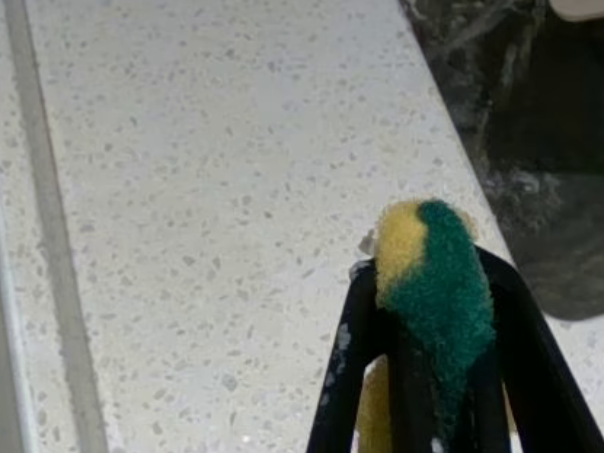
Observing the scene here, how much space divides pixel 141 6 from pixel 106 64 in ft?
0.115

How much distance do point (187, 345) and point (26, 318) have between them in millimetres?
55

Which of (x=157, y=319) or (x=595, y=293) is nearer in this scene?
(x=157, y=319)

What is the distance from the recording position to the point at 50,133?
0.392m

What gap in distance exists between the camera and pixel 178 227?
1.188ft

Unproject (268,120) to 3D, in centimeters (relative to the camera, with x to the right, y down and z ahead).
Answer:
(-1.3, -4.2, 38.8)

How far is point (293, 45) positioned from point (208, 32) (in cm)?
3.7

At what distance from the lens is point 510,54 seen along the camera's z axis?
0.711 m

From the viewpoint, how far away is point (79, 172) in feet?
1.245

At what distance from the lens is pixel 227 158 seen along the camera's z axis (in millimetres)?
379

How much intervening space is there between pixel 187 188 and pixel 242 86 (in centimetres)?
5.4

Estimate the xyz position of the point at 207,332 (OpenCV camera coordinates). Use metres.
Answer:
(-0.033, 0.038, 0.336)

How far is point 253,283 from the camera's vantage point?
347 mm

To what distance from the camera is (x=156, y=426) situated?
1.043 ft

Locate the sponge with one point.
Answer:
(440, 289)

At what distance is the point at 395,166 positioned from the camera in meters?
0.371
